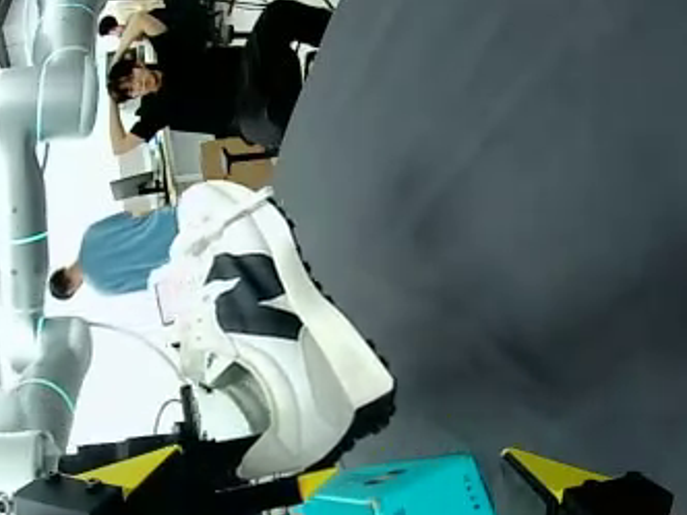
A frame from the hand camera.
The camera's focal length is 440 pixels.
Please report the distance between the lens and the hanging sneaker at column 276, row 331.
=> The hanging sneaker at column 276, row 331 sits about 0.309 metres away.
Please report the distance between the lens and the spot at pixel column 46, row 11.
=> The spot at pixel column 46, row 11 sits about 0.572 metres away.
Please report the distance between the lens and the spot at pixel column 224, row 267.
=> The spot at pixel column 224, row 267 sits about 0.342 metres away.
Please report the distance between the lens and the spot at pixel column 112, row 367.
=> The spot at pixel column 112, row 367 sits about 2.886 metres away.
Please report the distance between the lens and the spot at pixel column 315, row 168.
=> The spot at pixel column 315, row 168 sits about 0.791 metres away.
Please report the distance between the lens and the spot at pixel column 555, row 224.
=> The spot at pixel column 555, row 224 sits about 0.366 metres away.
